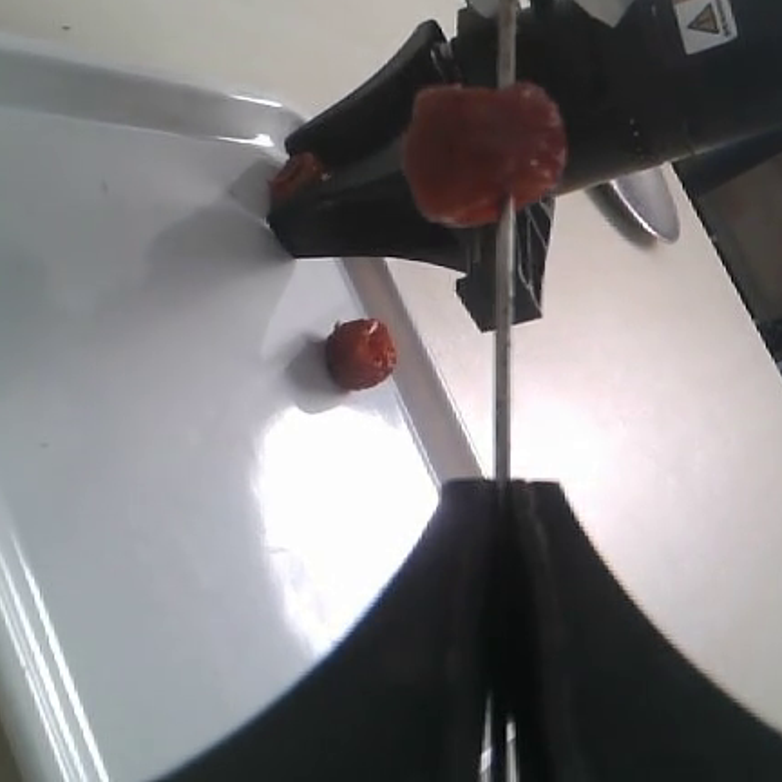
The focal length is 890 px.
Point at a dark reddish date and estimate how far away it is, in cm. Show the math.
Location: (484, 147)
Edge pixels: (404, 157), (565, 153)
Apparent size = sqrt((565 - 404)**2 + (157 - 153)**2) = 161 px
Physical size ~ 2.2 cm
Depth = focal length * physical size / apparent size = 890 * 2.2 / 161 = 12.2 cm
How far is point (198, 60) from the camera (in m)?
0.333
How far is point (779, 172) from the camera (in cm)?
353.0
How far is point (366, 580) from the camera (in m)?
0.278
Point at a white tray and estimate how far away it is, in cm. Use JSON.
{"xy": [169, 514], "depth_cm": 23.0}
